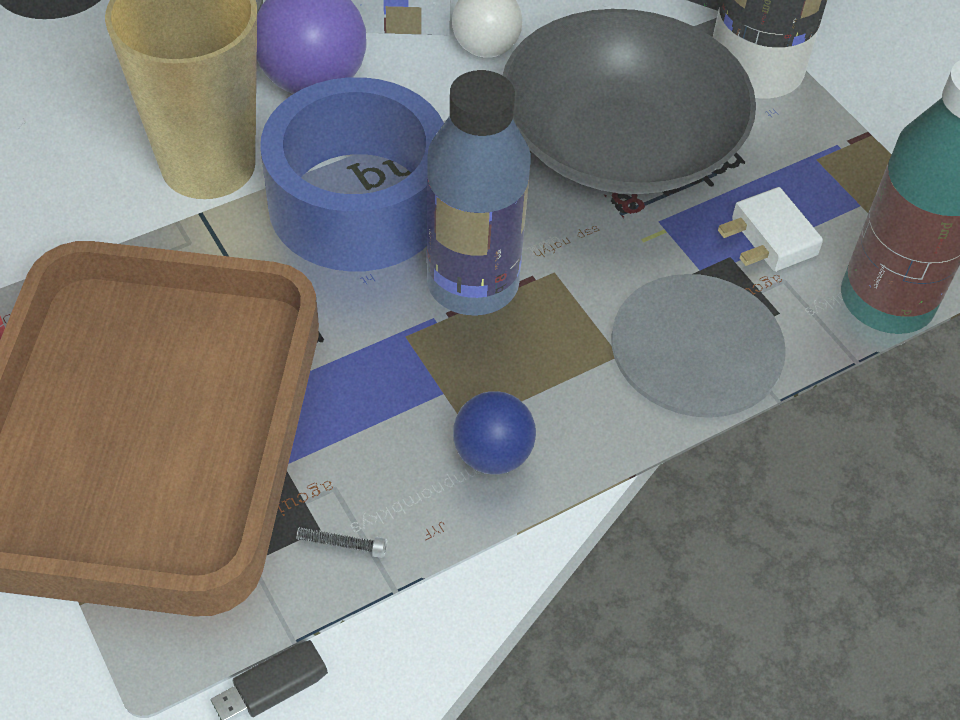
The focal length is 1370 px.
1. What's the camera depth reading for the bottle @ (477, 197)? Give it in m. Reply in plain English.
That's 0.652 metres.
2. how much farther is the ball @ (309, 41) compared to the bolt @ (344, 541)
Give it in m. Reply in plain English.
Roughly 0.134 metres.
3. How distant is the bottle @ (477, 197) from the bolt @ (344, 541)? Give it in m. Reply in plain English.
Straight line: 0.173 metres.
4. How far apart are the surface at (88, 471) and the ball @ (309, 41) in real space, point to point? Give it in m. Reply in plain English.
~0.274 metres
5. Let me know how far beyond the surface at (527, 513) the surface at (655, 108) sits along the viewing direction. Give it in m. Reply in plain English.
0.161 metres farther.
